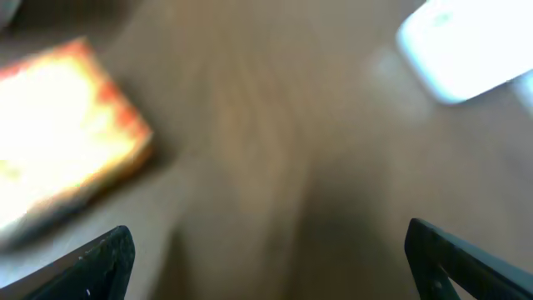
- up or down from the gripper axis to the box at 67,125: up
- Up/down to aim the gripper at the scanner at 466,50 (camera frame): up
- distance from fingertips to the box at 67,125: 83mm
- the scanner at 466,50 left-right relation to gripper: right
